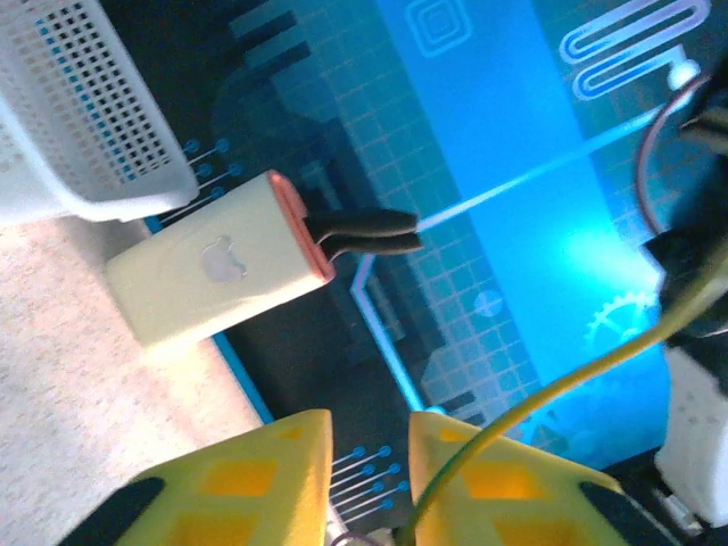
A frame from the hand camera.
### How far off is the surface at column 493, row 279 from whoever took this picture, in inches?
26.6 in.

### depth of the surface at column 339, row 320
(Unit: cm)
68.4 cm.

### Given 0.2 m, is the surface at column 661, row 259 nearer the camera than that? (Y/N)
N.

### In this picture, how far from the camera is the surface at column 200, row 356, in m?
0.567 m.

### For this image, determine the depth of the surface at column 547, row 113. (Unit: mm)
623 mm.

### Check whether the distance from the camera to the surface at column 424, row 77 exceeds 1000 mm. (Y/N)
N.

